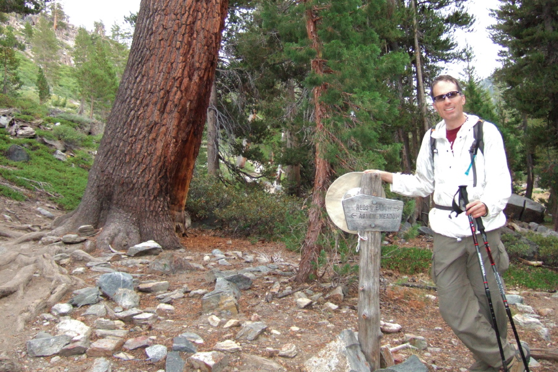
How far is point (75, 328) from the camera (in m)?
3.545
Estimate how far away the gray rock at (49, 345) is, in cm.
322.1
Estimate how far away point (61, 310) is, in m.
3.955
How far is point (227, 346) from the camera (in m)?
3.436
